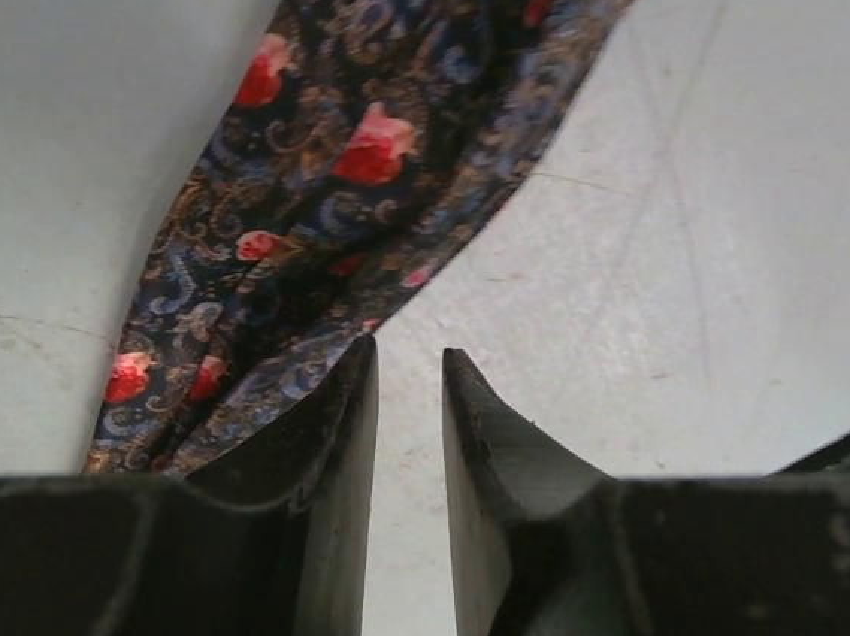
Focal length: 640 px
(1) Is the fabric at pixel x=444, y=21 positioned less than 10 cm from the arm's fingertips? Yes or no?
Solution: yes
